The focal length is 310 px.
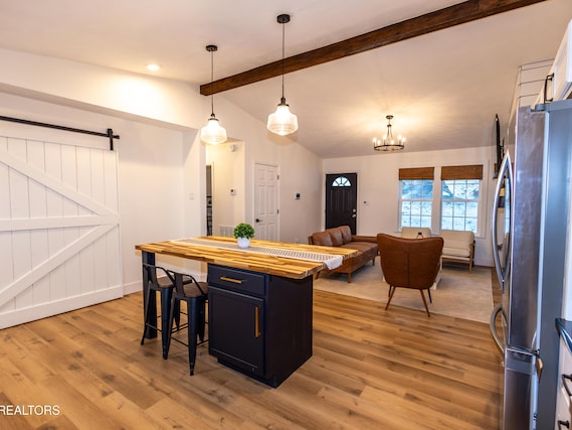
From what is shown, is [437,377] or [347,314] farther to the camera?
[347,314]

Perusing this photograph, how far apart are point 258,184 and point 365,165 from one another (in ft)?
10.0

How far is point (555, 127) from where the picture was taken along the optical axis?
1.38 meters

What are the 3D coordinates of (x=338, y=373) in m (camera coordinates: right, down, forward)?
(0.41, 1.23, 2.37)

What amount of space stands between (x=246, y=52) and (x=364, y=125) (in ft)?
9.67

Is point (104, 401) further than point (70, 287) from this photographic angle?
No

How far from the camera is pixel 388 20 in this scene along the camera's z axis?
9.40 feet

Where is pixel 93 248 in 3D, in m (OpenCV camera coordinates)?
(-2.40, 0.41, 3.86)

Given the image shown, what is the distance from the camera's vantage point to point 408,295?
421 centimetres

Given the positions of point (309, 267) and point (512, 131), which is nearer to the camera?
point (309, 267)

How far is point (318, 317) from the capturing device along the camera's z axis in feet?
11.3

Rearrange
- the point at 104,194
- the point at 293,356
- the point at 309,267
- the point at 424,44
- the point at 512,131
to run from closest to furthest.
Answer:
the point at 309,267 < the point at 293,356 < the point at 424,44 < the point at 104,194 < the point at 512,131

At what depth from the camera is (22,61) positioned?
9.73ft

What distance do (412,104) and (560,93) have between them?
3.34m

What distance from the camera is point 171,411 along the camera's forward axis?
1.96m

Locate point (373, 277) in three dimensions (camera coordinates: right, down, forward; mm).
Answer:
(1475, 1050, 5130)

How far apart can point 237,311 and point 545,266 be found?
1.82m

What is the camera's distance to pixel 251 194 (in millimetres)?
5639

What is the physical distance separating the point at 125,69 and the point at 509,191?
406 centimetres

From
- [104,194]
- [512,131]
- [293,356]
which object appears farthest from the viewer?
[512,131]

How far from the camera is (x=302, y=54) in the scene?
3550 mm

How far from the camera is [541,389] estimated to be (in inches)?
55.4

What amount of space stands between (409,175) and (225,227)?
14.0 feet
